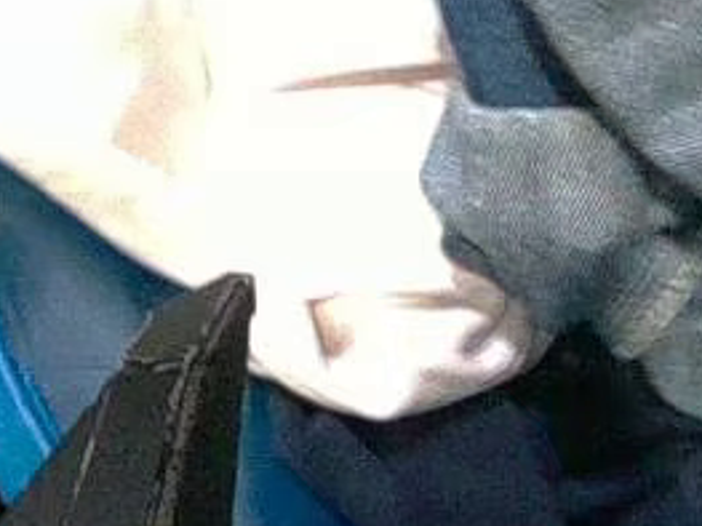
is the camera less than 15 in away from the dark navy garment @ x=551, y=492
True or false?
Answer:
true
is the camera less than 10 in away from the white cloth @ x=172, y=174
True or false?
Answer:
true
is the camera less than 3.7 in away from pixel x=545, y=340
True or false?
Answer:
false
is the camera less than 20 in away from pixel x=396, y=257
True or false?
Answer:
true
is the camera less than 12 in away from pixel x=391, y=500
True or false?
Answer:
true
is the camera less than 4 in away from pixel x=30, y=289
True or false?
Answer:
false
